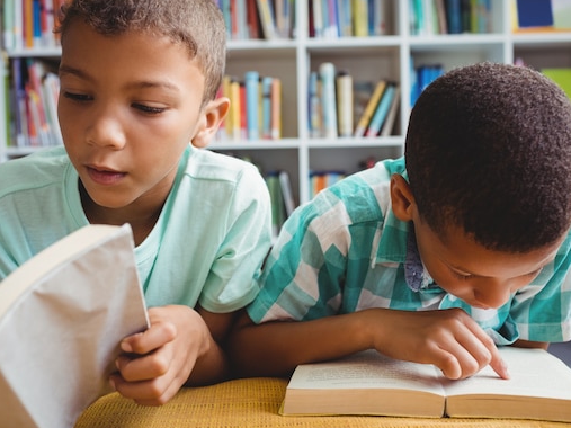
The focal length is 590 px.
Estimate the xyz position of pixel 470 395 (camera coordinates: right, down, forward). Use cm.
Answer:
(19, 19, 62)

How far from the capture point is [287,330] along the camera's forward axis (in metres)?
0.80

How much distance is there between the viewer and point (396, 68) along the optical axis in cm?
273

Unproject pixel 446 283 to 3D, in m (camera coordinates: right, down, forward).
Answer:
(0.19, 0.08, 0.72)

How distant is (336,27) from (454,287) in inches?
83.5

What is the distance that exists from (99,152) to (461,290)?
48 centimetres

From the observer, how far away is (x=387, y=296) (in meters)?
0.88

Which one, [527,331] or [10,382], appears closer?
[10,382]

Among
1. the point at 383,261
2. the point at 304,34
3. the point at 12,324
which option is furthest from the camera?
the point at 304,34

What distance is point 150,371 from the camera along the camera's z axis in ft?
1.84

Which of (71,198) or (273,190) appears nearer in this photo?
(71,198)

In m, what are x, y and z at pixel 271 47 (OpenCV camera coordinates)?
(-0.06, -0.73, 2.59)

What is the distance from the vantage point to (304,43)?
256 cm

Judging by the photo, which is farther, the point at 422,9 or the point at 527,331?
the point at 422,9

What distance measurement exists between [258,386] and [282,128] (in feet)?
7.76

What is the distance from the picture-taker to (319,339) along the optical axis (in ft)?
2.53

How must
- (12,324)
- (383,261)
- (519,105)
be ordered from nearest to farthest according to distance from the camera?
(12,324), (519,105), (383,261)

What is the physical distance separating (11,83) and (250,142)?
1089 mm

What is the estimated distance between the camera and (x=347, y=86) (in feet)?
8.69

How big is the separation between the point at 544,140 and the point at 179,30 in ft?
1.64

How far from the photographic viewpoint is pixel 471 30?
2735mm

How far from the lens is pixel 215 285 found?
880 millimetres

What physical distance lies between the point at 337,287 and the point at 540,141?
1.29 ft
